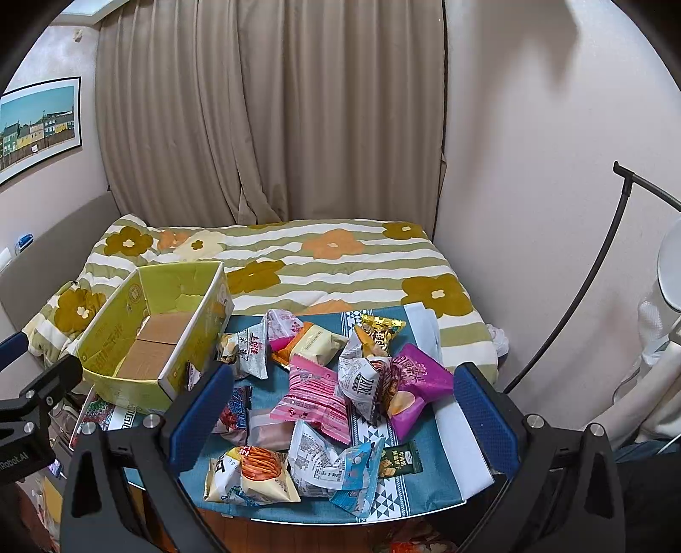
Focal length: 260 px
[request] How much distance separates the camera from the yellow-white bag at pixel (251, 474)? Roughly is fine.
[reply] The z-distance from the camera to the yellow-white bag at pixel (251, 474) is 21 centimeters.
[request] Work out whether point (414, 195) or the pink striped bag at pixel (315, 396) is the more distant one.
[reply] Out of point (414, 195) and the pink striped bag at pixel (315, 396), the one further from the camera is point (414, 195).
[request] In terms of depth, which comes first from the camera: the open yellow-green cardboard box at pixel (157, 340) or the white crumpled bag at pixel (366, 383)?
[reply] Comparing the open yellow-green cardboard box at pixel (157, 340) with the white crumpled bag at pixel (366, 383), the nearer to the camera is the white crumpled bag.
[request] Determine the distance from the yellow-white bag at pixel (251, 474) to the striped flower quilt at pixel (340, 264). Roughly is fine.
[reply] The yellow-white bag at pixel (251, 474) and the striped flower quilt at pixel (340, 264) sit about 87 centimeters from each other.
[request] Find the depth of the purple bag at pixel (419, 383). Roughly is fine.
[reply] The purple bag at pixel (419, 383) sits 31 centimeters from the camera.
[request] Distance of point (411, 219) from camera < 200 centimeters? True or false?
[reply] True
